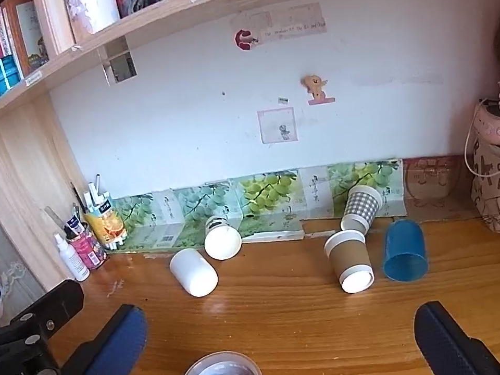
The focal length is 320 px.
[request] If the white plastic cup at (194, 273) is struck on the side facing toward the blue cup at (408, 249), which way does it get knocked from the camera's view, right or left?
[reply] left
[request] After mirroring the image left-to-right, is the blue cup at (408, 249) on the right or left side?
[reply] left
